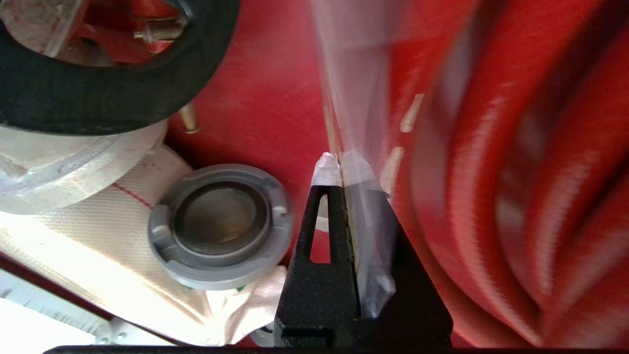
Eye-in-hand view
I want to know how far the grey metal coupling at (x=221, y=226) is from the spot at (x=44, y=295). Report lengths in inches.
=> approx. 9.3 in
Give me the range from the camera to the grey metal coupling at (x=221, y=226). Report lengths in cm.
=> approx. 25.4 cm
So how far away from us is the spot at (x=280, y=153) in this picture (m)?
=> approx. 0.258 m
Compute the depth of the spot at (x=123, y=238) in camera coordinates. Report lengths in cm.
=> approx. 23.6 cm
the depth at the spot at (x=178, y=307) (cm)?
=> approx. 26.7 cm
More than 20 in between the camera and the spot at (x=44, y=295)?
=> nope
